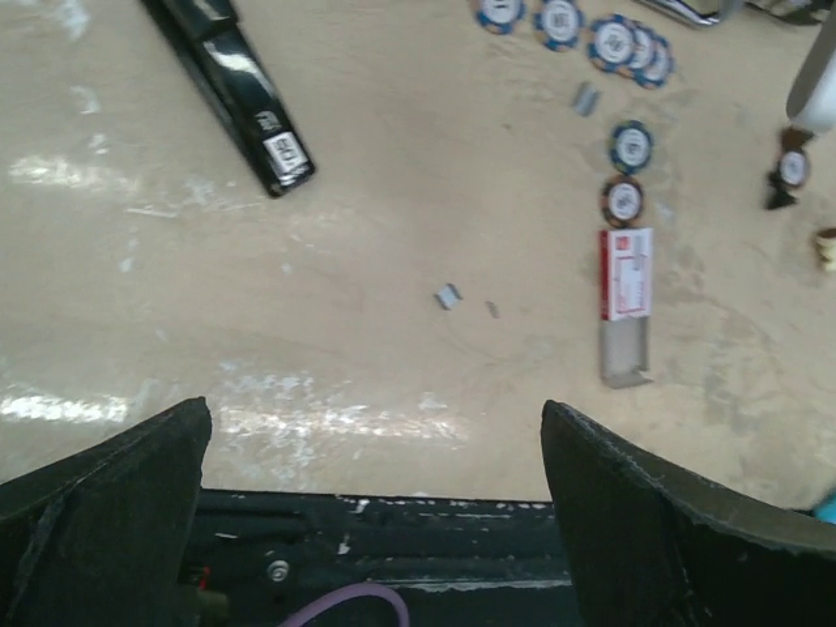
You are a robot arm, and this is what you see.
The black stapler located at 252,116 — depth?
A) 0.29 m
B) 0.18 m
A
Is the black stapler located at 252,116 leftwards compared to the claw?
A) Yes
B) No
A
